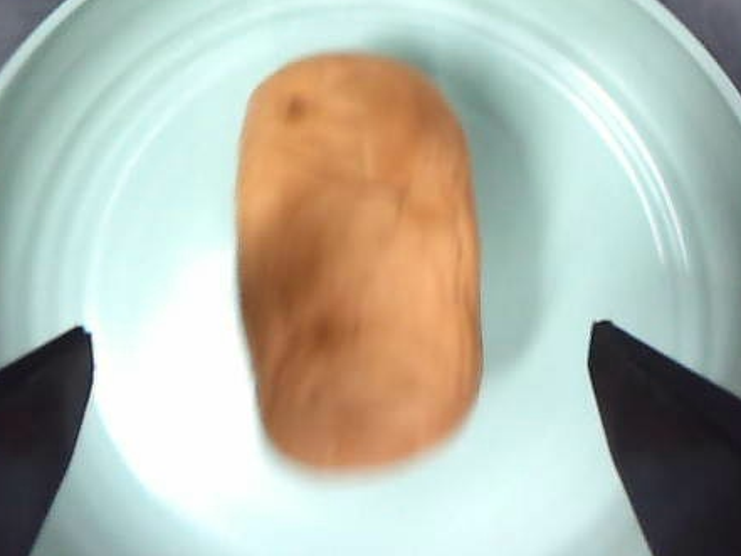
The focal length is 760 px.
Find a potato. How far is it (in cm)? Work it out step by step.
Position in the image: (358, 262)
Edges: (351, 53), (365, 465)
Span in pixels = sqrt((365 - 351)**2 + (465 - 53)**2) = 412 px
Real span ~ 8.3 cm
Distance = focal length * real span / span in pixels = 760 * 8.3 / 412 = 15.3 cm
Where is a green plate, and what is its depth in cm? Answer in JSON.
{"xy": [635, 210], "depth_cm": 18.0}
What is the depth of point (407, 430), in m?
0.144
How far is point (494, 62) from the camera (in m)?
0.186
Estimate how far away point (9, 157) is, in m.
0.188
